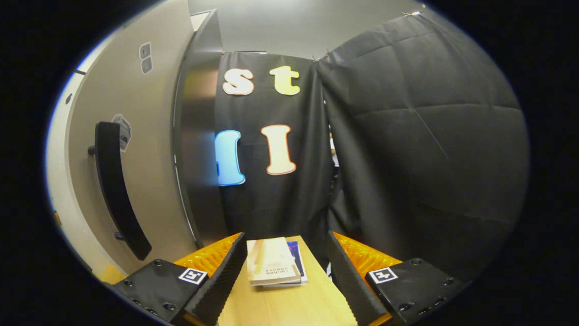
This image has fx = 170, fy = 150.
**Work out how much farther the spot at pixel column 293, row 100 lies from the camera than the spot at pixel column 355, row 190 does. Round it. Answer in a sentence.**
With the spot at pixel column 355, row 190 set to zero depth, the spot at pixel column 293, row 100 sits at 21 centimetres.

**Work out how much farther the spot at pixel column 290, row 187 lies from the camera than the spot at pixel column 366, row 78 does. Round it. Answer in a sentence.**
With the spot at pixel column 366, row 78 set to zero depth, the spot at pixel column 290, row 187 sits at 33 centimetres.

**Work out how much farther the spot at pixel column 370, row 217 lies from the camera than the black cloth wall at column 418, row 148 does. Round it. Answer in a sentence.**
With the black cloth wall at column 418, row 148 set to zero depth, the spot at pixel column 370, row 217 sits at 22 centimetres.

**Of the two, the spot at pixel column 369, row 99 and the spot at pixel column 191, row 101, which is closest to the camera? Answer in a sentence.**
Depth-wise, of the spot at pixel column 369, row 99 and the spot at pixel column 191, row 101, the nearer is the spot at pixel column 191, row 101.

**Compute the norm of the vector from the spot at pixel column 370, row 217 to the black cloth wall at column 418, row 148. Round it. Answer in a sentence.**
The direct distance between the spot at pixel column 370, row 217 and the black cloth wall at column 418, row 148 works out to 41 centimetres.

